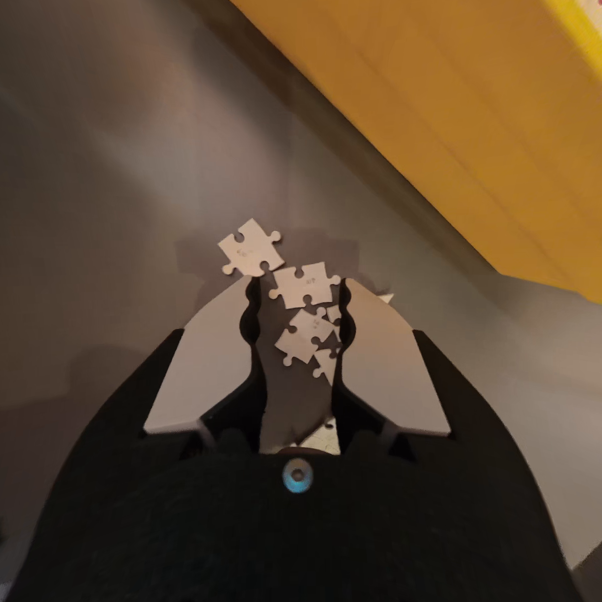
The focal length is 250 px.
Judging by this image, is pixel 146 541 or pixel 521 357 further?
pixel 521 357

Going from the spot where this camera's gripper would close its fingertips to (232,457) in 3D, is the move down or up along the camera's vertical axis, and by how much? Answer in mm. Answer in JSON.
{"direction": "down", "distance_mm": 42}

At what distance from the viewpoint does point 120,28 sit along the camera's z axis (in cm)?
12.1

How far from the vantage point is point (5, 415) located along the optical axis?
0.154 metres

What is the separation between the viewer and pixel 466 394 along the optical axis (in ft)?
0.228

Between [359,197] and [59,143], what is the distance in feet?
0.520

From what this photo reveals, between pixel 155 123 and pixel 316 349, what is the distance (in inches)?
5.97

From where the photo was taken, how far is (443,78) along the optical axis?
0.071 m

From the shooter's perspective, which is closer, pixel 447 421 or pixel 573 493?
pixel 447 421

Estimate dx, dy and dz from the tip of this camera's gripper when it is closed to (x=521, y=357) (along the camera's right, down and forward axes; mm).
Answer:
(152, 49, 30)

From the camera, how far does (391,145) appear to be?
0.402 feet

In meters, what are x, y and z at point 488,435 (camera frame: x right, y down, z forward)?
(0.045, 0.032, 0.060)

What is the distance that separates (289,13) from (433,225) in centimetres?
11.9

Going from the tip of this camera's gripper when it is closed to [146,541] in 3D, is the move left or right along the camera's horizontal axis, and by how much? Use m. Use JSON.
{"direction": "left", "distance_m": 0.024}

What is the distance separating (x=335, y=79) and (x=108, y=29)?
112 mm

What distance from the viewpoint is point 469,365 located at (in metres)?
0.171

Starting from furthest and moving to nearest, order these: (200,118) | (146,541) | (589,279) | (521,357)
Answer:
(521,357)
(200,118)
(589,279)
(146,541)

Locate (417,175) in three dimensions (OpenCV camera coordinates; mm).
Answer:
(59, -64, 128)

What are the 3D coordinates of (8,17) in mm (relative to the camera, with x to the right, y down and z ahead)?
(-135, -131, 117)

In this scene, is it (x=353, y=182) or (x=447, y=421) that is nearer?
(x=447, y=421)

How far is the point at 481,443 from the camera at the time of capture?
59 mm

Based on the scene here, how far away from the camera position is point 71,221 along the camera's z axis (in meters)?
0.136

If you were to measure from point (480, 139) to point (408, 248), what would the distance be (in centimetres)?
7.6

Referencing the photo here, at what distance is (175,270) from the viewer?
0.476ft

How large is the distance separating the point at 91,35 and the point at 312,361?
0.663 ft

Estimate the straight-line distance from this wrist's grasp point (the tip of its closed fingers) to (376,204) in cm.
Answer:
6.4

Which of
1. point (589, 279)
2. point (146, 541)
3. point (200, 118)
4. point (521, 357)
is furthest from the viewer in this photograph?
point (521, 357)
